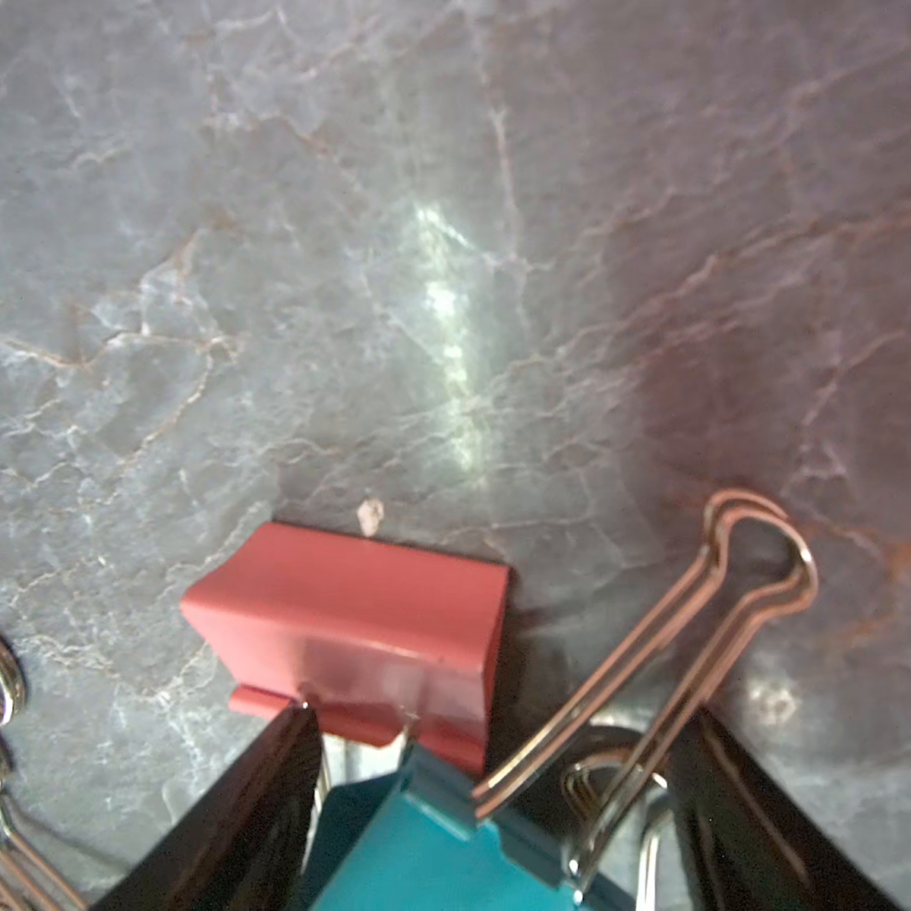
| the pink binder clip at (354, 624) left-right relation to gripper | left |
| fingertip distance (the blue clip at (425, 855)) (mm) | 20 |
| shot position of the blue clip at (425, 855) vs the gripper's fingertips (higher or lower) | lower |
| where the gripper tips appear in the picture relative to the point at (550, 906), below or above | above |
